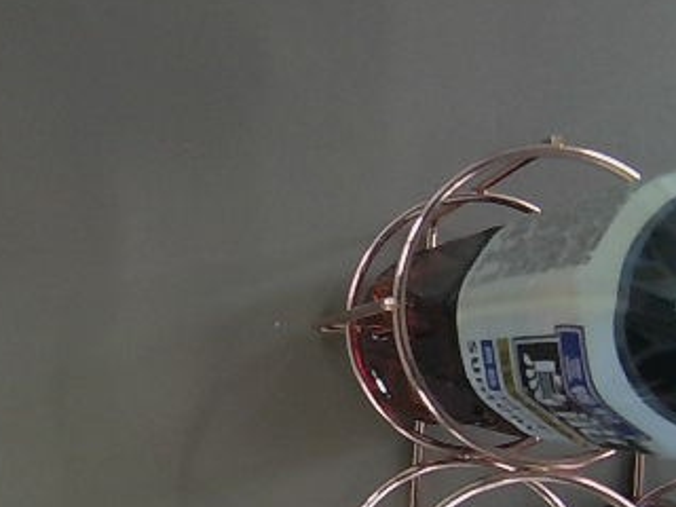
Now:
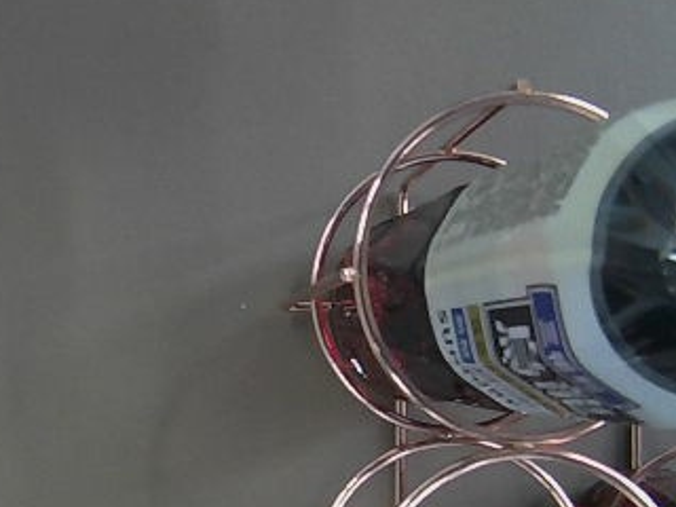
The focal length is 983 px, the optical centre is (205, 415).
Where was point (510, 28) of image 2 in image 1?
[541, 78]
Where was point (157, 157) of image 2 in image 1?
[205, 181]
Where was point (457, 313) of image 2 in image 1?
[486, 345]
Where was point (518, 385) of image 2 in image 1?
[539, 413]
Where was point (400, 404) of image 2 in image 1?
[420, 425]
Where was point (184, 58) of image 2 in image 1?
[236, 90]
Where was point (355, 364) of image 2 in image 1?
[380, 384]
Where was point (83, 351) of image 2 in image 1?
[126, 360]
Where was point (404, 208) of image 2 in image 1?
[433, 241]
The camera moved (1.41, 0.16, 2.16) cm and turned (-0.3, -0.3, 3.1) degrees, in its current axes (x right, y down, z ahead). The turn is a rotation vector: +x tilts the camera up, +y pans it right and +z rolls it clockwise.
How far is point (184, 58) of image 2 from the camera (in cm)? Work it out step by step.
Same point in image 1: (236, 90)
Lens distortion: small
With the camera's turn undone = (236, 90) rotated by (0.3, 0.3, -3.1) degrees = (223, 83)
Parallax in x = 223 - 184 = 39 px
Pixels from centre = 223 - 205 = 18 px
Depth = (focal length · move right - pixels from centre · move ahead) / parallax = (983 · 1.41 - 18 · 2.16) / 39 = (1386.03 - 38.88) / 39 = 1347.15 / 39 = 34.5 cm
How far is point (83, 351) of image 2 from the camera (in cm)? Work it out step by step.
Same point in image 1: (126, 360)
Lens distortion: small
With the camera's turn undone = (126, 360) rotated by (0.3, 0.3, -3.1) degrees = (128, 359)
Parallax in x = 128 - 83 = 45 px
Pixels from centre = 128 - 205 = -77 px
Depth = (focal length · move right - pixels from centre · move ahead) / parallax = (983 · 1.41 - (-77) · 2.16) / 45 = (1386.03 - (-166.32)) / 45 = 1552.35 / 45 = 34.5 cm
